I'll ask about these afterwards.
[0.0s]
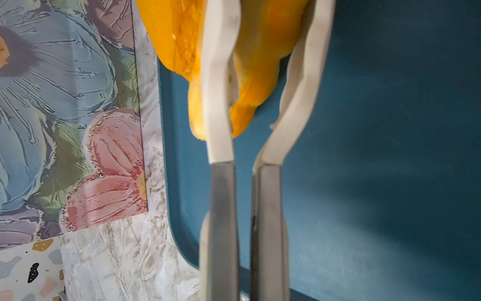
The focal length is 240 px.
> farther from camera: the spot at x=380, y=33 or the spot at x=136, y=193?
The spot at x=136, y=193.
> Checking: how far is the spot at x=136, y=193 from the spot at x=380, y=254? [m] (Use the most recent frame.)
0.227 m.
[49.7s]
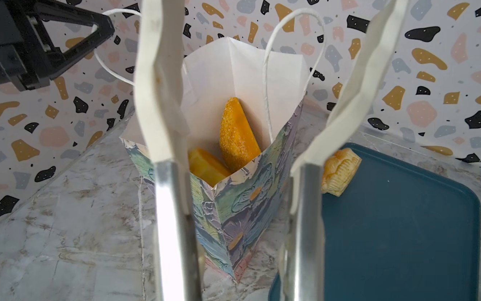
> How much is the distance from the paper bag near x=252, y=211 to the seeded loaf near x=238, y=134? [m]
0.131 m.
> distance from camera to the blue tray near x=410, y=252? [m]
0.395 m.
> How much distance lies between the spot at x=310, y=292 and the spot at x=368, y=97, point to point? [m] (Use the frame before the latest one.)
0.100 m.
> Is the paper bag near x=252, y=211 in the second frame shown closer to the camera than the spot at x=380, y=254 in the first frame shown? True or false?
False.
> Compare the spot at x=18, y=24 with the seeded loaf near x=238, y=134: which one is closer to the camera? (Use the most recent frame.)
The spot at x=18, y=24.
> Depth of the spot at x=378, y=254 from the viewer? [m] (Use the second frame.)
0.396 m.
